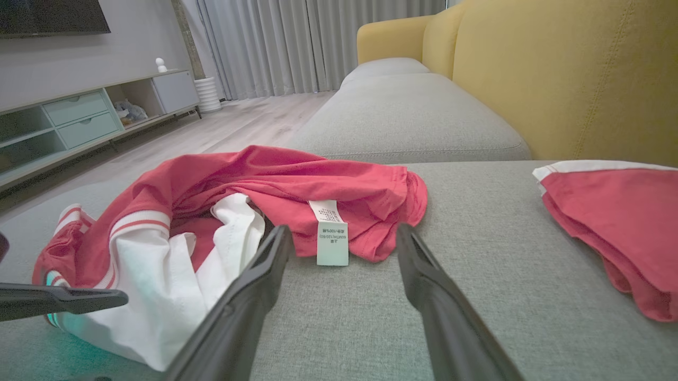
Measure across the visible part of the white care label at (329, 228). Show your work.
Real size ≈ 5.5 cm
Edge pixels: (326, 201), (335, 265)
Apparent size = √((335 - 326)² + (265 - 201)²) = 65 px
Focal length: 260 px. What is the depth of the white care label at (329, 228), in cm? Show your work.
Depth = focal length × real size / apparent size = 260 × 5.5 / 65 = 22.0 cm
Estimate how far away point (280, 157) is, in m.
0.265
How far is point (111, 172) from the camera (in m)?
1.668
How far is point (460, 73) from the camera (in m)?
1.164
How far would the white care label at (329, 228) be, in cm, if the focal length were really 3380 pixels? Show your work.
Depth = focal length × real size / apparent size = 3380 × 5.5 / 65 = 286.0 cm
